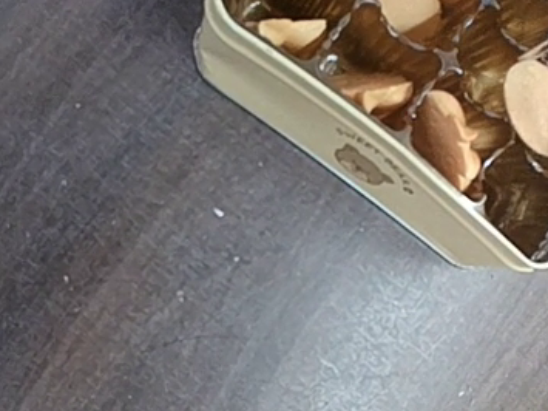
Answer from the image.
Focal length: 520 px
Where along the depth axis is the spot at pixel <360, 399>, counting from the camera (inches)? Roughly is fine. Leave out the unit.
9
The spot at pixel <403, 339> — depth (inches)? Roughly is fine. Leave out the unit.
9
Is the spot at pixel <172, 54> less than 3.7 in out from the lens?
No
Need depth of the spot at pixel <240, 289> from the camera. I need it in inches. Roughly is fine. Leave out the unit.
9
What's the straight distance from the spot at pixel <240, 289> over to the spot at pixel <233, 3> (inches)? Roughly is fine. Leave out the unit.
5
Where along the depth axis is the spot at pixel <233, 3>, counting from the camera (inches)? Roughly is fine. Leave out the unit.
8
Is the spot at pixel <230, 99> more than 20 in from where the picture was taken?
No
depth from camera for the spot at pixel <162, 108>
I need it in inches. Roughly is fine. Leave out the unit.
9
